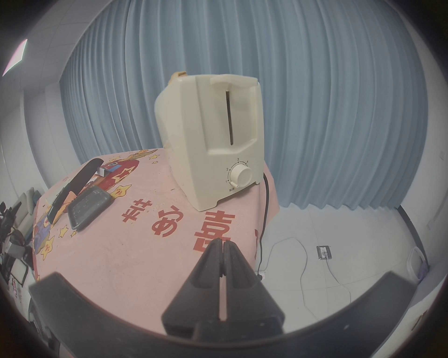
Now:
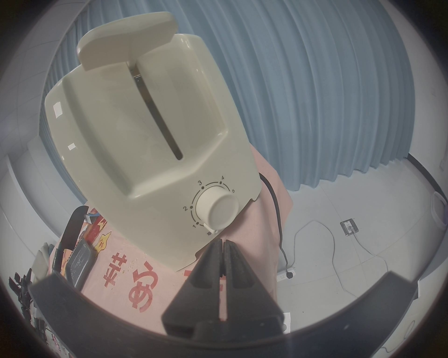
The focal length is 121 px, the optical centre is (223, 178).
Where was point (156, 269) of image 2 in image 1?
[182, 210]
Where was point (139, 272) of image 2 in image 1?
[165, 211]
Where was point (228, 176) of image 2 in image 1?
[250, 162]
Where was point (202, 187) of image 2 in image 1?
[238, 162]
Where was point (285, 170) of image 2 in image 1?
[280, 186]
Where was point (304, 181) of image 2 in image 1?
[294, 200]
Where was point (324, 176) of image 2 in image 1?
[314, 202]
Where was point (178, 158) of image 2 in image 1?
[231, 144]
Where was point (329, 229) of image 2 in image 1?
[305, 249]
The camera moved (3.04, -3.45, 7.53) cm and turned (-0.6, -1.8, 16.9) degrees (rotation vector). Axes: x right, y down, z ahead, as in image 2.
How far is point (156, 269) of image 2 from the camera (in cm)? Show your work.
Match in image 1: (182, 210)
Lens distortion: too large to triangulate
Depth by eye ≈ 9.7 cm
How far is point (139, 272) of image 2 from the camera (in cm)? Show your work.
Match in image 1: (165, 211)
Lens distortion: too large to triangulate
Depth by eye ≈ 9.7 cm
